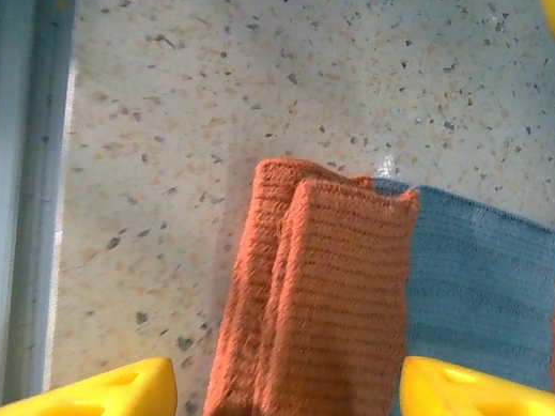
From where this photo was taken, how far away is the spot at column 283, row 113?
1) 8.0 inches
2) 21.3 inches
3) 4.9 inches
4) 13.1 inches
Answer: 3)
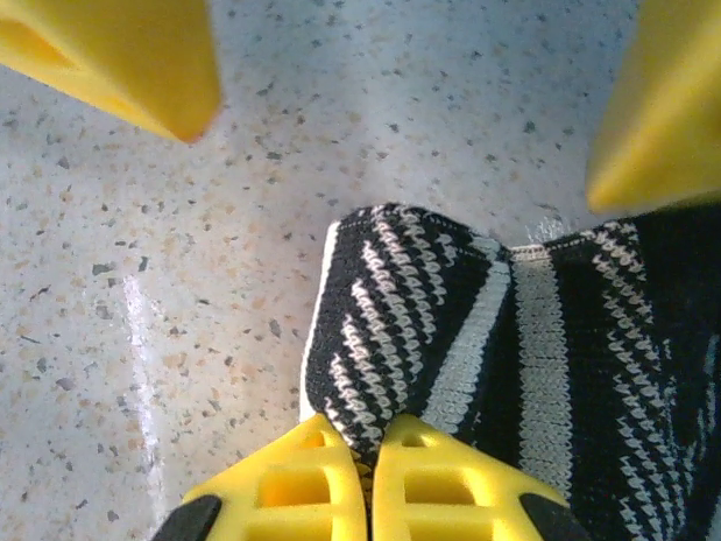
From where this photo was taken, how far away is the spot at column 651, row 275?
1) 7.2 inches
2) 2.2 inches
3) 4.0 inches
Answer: 3)
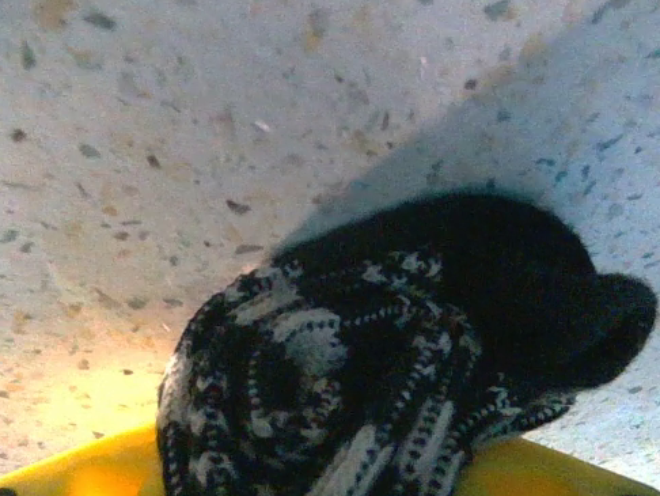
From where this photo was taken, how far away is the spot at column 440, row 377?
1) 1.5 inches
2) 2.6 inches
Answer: 2)
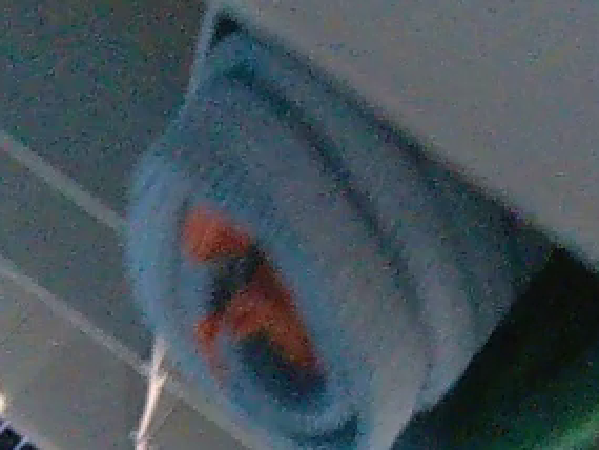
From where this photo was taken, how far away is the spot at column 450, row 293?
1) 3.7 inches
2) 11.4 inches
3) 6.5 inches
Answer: 1)
